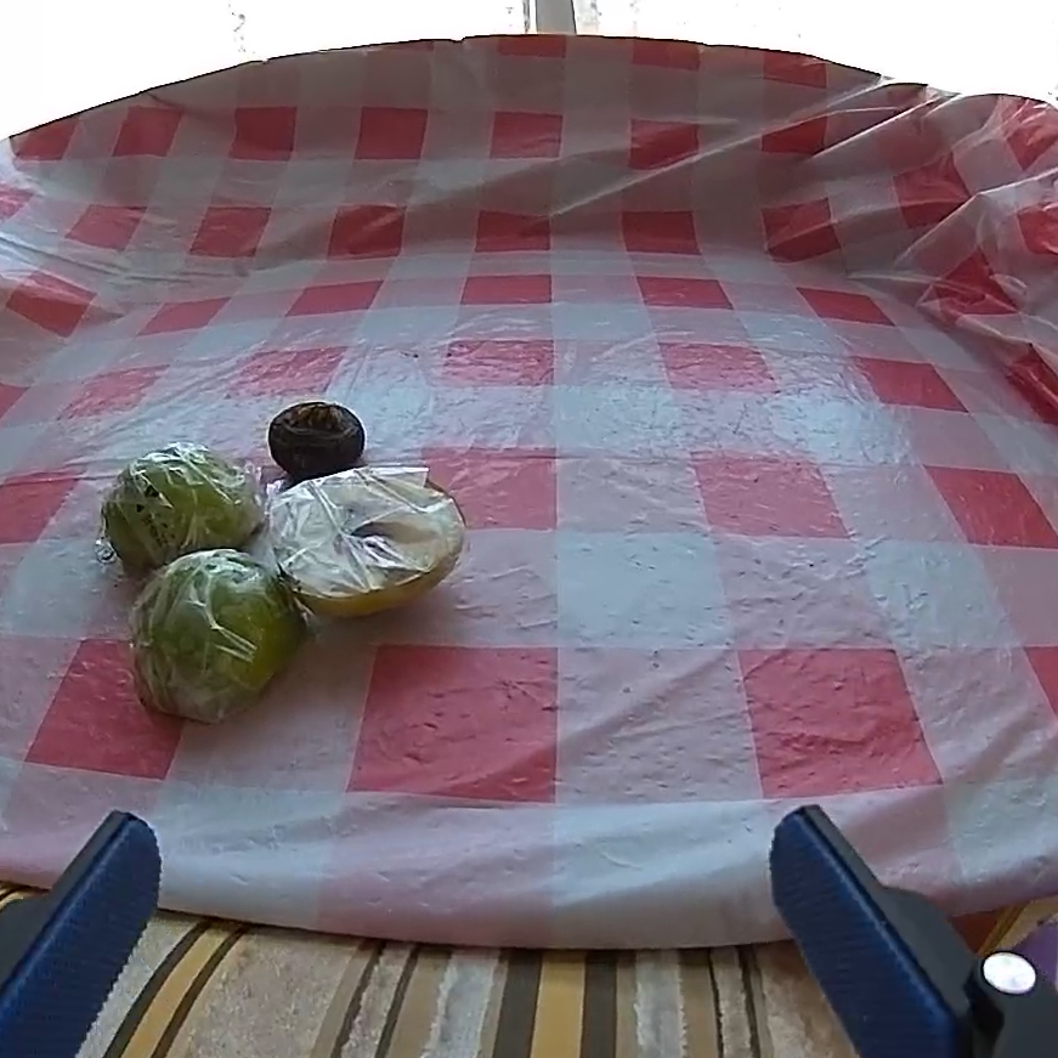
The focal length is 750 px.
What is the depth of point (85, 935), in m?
0.081
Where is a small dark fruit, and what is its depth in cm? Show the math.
Pixel: (315, 436)
Edge pixels: (270, 451), (363, 425)
Span in pixels = √((363 - 270)² + (451 - 425)²) = 97 px
Real span ≈ 4.0 cm
Depth = focal length · real span / span in pixels = 750 · 4.0 / 97 = 30.9 cm
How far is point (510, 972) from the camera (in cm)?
16.5
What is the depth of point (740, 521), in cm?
27.3
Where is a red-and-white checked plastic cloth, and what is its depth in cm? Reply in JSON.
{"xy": [592, 588], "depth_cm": 25.2}
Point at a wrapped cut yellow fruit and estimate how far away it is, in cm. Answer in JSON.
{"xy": [368, 538], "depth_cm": 23.5}
